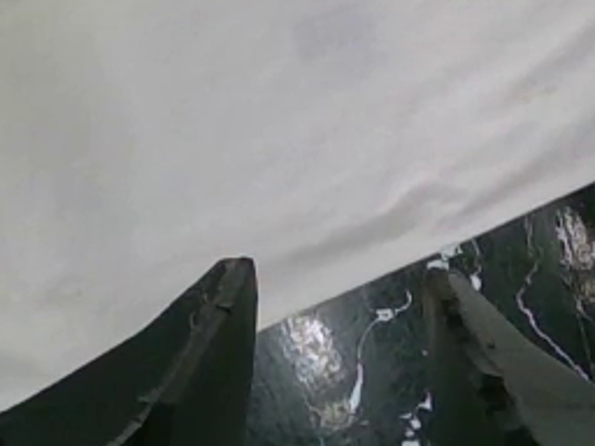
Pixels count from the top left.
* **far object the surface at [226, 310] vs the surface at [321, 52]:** The surface at [321, 52].
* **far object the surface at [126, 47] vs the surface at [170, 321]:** The surface at [126, 47].
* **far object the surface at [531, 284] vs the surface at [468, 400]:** The surface at [531, 284].
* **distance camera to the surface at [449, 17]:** 32.5 centimetres.
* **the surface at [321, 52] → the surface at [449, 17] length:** 5.0 centimetres.
